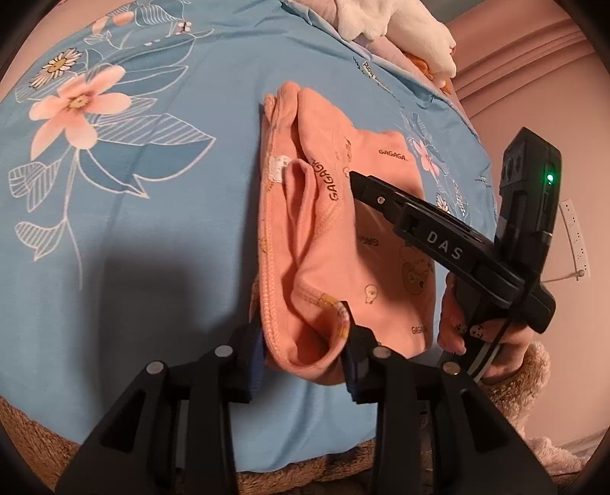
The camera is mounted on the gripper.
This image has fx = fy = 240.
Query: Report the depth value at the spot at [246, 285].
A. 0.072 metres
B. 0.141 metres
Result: B
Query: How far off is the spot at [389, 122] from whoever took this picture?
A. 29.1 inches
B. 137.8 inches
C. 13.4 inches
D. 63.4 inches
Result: C
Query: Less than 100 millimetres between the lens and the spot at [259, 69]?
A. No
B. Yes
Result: A
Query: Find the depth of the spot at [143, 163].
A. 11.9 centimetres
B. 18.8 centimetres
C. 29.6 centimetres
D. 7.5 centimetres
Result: A
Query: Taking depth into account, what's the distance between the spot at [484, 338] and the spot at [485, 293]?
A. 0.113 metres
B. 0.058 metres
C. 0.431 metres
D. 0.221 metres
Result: B
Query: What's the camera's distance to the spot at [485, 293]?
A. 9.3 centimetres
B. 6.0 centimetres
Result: A
